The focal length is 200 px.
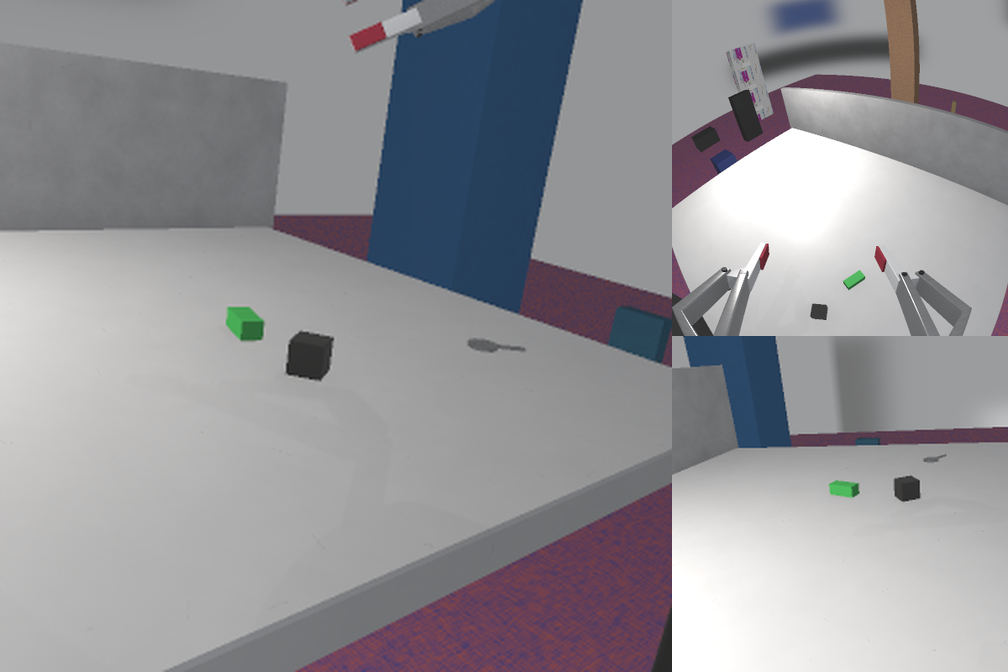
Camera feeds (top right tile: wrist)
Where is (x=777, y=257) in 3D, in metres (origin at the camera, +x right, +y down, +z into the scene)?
(-0.146, 0.213, 0.431)

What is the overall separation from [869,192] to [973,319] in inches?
17.02

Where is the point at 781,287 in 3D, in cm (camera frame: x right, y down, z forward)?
(-12.1, 25.8, 36.8)

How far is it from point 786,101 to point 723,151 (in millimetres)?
835

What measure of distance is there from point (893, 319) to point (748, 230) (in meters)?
0.430

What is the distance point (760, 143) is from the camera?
8.251 feet

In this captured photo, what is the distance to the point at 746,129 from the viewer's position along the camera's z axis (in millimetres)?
2532

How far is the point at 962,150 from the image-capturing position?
501 millimetres

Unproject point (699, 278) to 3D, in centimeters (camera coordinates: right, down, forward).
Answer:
(-35.2, 28.4, 37.2)

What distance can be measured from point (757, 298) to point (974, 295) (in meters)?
0.467

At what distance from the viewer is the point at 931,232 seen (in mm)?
447

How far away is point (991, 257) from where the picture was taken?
0.359 m

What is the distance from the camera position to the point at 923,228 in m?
0.458

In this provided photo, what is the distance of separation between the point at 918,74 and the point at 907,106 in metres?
1.028

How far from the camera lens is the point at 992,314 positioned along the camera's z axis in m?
0.254

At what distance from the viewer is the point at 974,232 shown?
16.65 inches

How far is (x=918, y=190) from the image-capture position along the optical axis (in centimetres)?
56.4

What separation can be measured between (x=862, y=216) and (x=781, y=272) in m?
0.245
